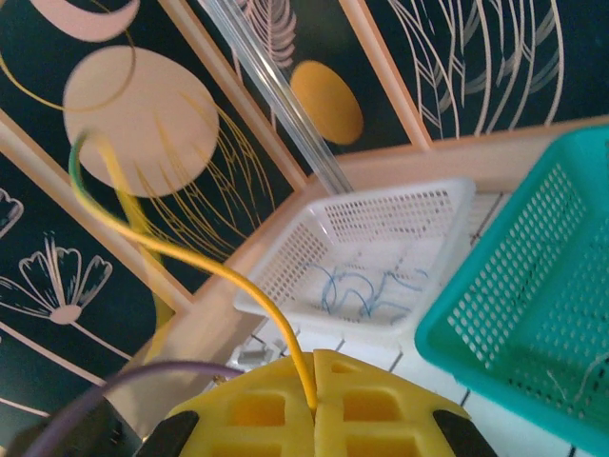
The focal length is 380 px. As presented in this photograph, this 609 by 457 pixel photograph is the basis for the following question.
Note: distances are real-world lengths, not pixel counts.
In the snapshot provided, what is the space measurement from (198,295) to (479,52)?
60.4 centimetres

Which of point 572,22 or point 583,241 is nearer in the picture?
point 572,22

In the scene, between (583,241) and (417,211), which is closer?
(583,241)

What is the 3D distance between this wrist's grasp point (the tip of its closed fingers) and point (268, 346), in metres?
0.557

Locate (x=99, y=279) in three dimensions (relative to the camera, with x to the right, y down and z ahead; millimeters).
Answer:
(-343, 78, 625)

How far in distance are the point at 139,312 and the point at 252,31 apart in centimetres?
56.0

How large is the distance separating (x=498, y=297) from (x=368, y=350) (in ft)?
0.632

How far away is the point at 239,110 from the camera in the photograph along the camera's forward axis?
2.436ft

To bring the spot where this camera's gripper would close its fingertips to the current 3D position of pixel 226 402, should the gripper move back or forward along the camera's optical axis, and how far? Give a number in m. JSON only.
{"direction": "back", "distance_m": 0.026}

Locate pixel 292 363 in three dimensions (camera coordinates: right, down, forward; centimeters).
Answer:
(-0.3, 2.9, 8.4)

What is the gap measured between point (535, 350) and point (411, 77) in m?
0.403

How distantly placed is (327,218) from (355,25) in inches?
12.96

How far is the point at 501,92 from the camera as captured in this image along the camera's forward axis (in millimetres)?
488

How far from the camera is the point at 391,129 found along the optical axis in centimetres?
66.4

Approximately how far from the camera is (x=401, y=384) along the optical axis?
7.2 cm

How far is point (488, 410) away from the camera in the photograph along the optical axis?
1.229 ft

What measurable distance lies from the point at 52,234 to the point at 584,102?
0.753m

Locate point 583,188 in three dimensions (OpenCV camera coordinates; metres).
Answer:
(0.343, -0.053, 0.457)

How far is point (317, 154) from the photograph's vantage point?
0.829 metres

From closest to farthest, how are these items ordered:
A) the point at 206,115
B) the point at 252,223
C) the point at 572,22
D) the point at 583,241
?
the point at 572,22 → the point at 583,241 → the point at 206,115 → the point at 252,223

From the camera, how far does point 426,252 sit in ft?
1.931

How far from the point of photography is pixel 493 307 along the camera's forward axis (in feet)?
1.299

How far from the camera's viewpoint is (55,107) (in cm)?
57.4

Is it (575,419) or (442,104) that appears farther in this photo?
(442,104)

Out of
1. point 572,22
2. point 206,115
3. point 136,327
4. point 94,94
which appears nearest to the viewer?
point 572,22

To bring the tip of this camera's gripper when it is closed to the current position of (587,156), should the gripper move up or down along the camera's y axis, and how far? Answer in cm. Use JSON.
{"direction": "up", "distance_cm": 12.5}

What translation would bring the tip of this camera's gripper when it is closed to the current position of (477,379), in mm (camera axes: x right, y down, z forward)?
(135, 82, 203)
